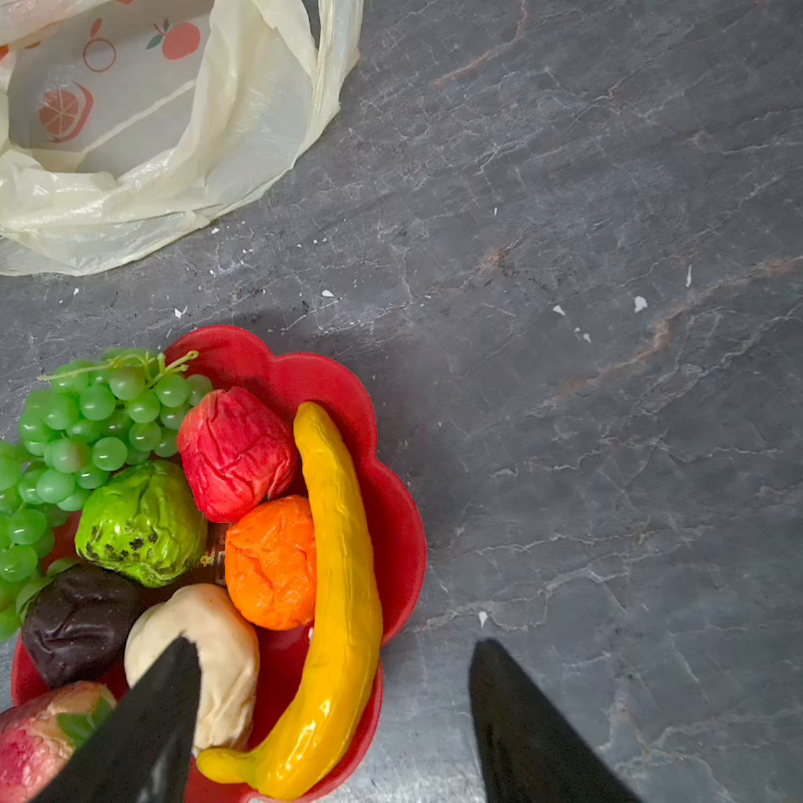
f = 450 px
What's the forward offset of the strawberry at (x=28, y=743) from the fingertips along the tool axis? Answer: Close to 5.2 cm.
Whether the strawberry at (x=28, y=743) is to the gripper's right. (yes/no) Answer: No.
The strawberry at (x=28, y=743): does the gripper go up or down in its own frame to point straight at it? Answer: The gripper should go down.
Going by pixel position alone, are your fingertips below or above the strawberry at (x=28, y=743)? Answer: The fingertips appear above the strawberry at (x=28, y=743) in the photo.
